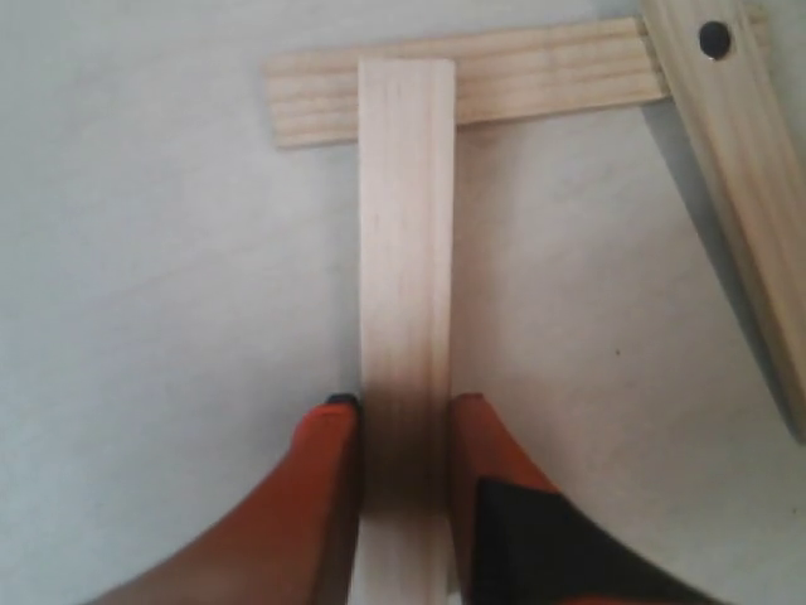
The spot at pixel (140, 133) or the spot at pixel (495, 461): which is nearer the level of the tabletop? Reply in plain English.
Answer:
Of the spot at pixel (140, 133) and the spot at pixel (495, 461), the spot at pixel (140, 133) is lower.
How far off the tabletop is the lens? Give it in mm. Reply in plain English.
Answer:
The camera is 130 millimeters above the tabletop.
